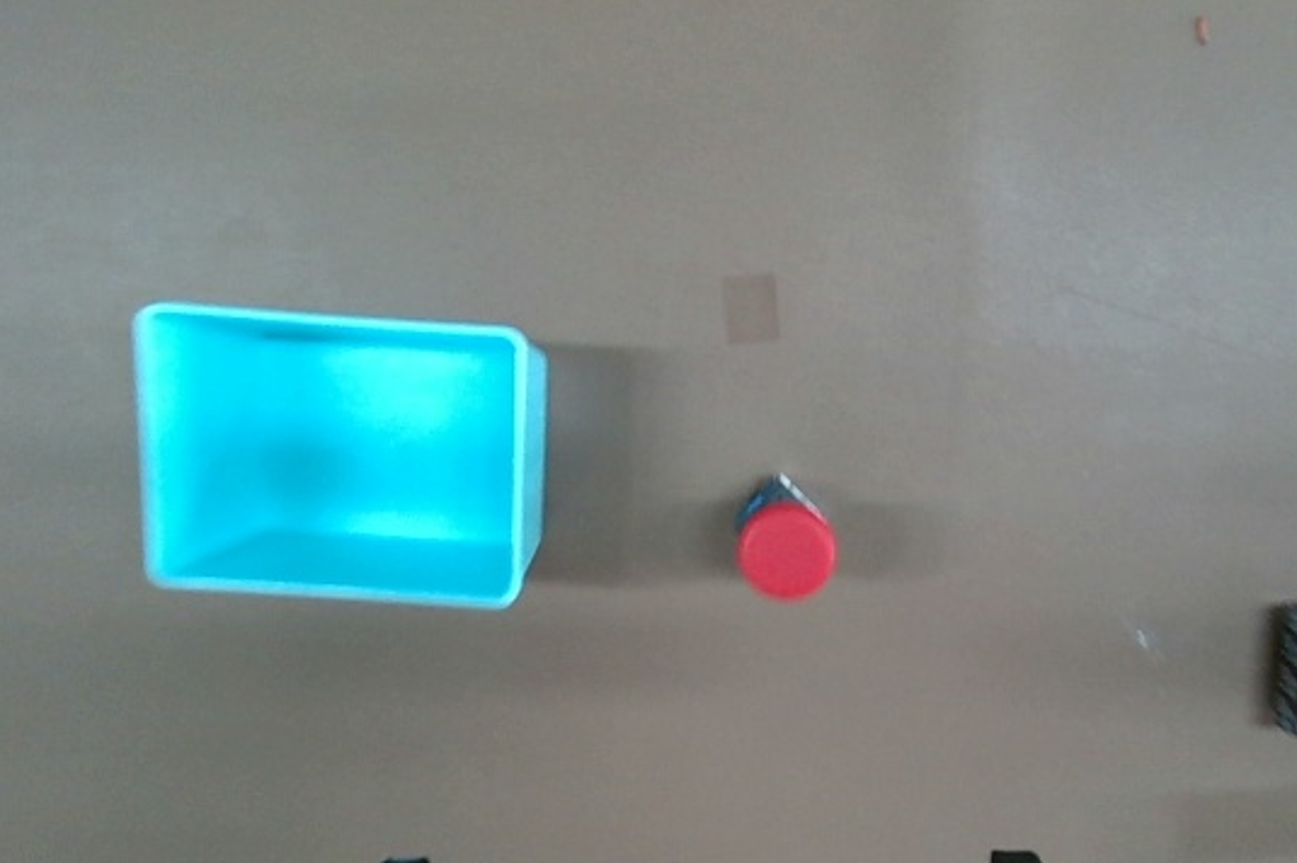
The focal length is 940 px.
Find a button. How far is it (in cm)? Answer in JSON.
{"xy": [789, 551], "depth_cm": 36.3}
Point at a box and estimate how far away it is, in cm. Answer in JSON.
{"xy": [333, 452], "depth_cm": 42.7}
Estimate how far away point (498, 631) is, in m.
0.445
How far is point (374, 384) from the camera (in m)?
0.422
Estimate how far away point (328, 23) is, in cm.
39.4
